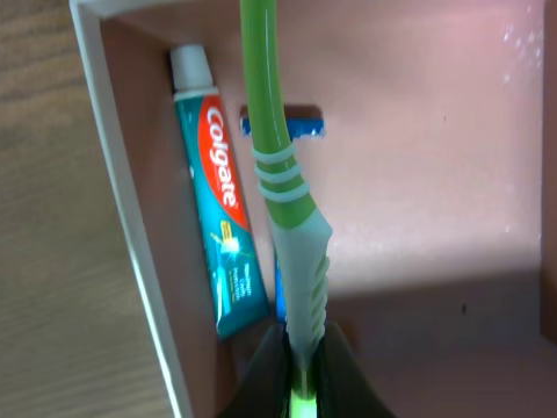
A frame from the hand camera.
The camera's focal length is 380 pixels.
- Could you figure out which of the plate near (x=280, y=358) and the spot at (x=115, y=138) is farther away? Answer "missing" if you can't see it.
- missing
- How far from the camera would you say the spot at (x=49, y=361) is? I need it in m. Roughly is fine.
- That's 0.23 metres.
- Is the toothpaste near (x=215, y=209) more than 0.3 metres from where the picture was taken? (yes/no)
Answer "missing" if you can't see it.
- No.
